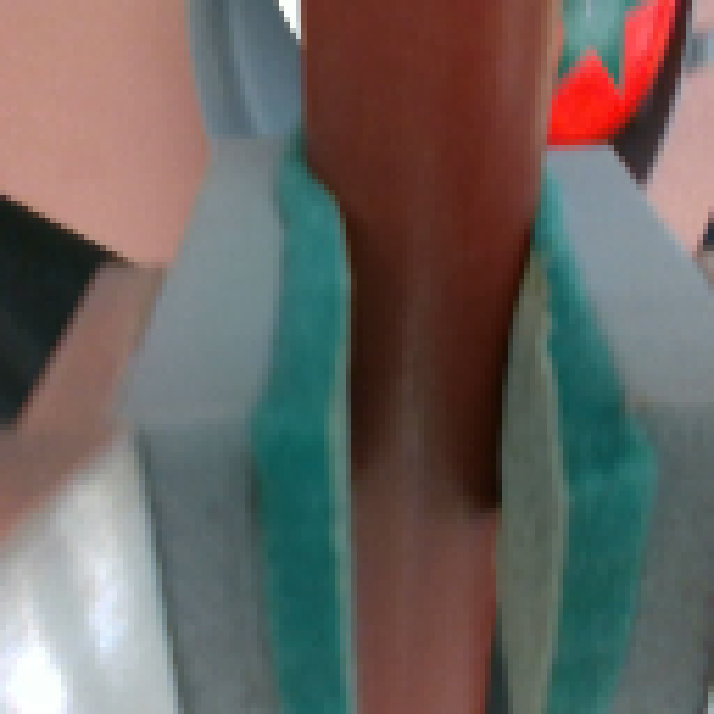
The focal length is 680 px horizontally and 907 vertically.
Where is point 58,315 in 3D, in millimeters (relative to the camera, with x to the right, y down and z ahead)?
(-98, -12, 226)

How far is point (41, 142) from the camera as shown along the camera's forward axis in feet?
0.694

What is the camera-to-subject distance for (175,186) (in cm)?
21.8

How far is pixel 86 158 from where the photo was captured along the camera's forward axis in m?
0.213

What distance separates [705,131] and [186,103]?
0.549 ft

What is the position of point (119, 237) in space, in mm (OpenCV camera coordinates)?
(-76, -31, 220)

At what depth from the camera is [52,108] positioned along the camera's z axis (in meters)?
0.209

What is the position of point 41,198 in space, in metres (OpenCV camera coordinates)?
(-0.099, -0.039, 0.216)

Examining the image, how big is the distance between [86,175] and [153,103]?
0.028 metres

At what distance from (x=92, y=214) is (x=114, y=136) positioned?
2.0 centimetres

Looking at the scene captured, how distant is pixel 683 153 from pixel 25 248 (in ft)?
0.705

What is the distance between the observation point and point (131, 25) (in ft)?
0.671

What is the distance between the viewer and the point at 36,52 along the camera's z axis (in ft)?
0.670

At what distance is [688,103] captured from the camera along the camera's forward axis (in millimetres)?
221

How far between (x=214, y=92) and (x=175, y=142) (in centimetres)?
1.7

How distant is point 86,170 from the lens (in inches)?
8.43

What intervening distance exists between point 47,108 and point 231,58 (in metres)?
0.057

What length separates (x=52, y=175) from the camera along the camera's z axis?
21.4 cm
